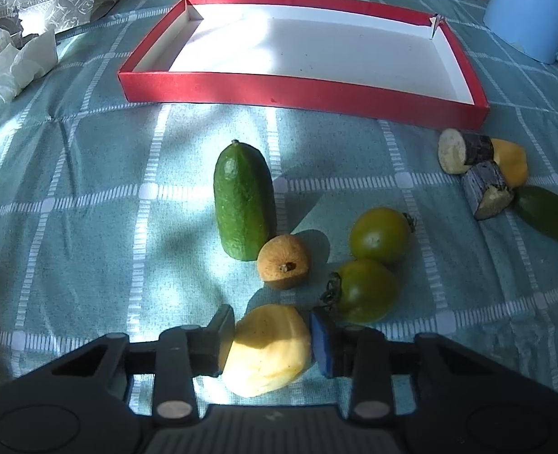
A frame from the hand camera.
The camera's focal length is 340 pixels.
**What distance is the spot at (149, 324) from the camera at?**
17.3 cm.

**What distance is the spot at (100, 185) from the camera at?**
22.3 cm.

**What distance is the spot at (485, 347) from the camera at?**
16.9 cm.

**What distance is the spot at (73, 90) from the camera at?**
28.8 cm.

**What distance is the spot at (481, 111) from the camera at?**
22.9 cm.

